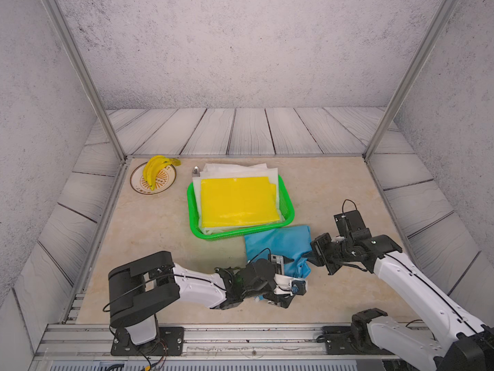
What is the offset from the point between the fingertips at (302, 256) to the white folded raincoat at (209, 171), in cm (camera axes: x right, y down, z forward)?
-30.5, -26.5, 20.7
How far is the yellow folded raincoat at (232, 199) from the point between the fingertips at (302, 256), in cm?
31.0
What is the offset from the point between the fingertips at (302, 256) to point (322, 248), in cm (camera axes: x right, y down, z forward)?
3.3, -4.8, -8.6
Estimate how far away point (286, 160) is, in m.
1.227
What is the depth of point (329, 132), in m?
1.177
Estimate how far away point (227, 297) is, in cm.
60.0
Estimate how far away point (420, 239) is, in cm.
93.6
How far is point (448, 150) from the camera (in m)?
0.812
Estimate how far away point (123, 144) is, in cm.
122.3
